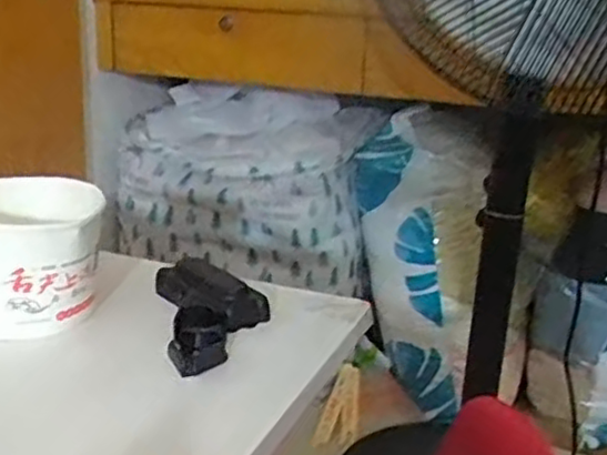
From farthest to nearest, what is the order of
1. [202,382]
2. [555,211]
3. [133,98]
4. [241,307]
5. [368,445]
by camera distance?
[133,98]
[555,211]
[368,445]
[241,307]
[202,382]

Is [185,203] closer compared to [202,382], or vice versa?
[202,382]

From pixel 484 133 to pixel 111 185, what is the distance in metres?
0.731

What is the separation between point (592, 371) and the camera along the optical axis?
1410mm

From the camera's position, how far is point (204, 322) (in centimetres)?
55.1

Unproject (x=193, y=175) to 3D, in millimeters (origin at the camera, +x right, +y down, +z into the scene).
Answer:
(-207, -97, 1408)

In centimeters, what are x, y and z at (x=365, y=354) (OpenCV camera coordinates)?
(12.7, 26.1, 154.9)

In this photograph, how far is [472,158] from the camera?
1.379 m

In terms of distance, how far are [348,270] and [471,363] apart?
287mm

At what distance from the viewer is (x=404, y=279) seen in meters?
1.402

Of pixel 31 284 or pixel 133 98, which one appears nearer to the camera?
pixel 31 284

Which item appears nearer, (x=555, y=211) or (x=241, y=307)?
(x=241, y=307)

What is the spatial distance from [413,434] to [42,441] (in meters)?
0.839

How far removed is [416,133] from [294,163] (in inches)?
8.72

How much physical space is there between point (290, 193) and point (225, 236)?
0.531ft

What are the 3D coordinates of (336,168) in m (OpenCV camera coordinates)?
(0.061, -0.109, 1.386)

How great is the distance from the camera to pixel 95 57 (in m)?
1.441

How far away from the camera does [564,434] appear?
1.422 metres

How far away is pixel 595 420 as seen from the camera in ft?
4.640

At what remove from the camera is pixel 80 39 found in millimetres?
1381

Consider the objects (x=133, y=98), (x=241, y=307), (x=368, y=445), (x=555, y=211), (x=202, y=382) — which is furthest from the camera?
(x=133, y=98)

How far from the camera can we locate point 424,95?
50.09 inches

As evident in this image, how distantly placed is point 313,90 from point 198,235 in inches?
13.82
